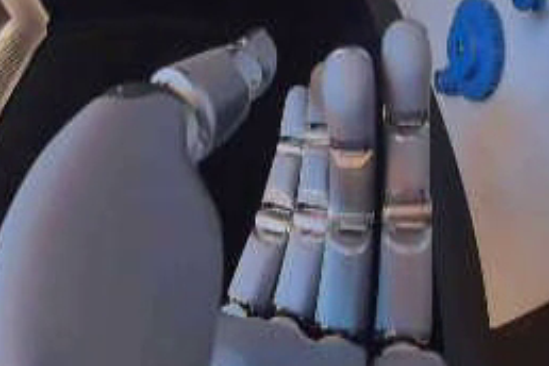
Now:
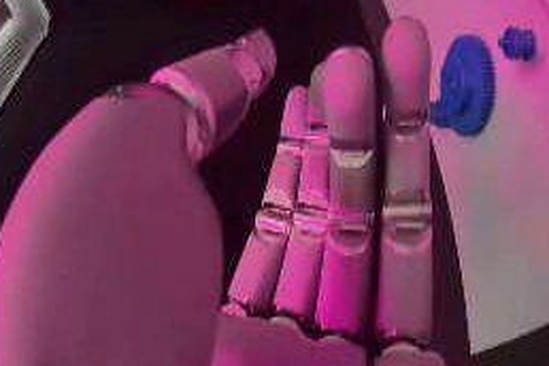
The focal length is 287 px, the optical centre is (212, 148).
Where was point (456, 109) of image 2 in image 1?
[465, 74]
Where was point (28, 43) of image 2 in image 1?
[27, 45]
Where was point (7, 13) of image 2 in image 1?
[6, 16]
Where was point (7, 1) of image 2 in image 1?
[6, 4]
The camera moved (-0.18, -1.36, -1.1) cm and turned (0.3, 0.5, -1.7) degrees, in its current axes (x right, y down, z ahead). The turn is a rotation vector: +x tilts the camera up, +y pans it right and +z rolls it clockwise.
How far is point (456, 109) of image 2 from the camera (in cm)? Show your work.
Same point in image 1: (465, 74)
Lens distortion: too large to triangulate
Depth by eye ≈ 16.9 cm
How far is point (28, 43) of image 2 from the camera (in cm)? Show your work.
Same point in image 1: (27, 45)
Lens distortion: too large to triangulate
Depth by eye ≈ 169.5 cm
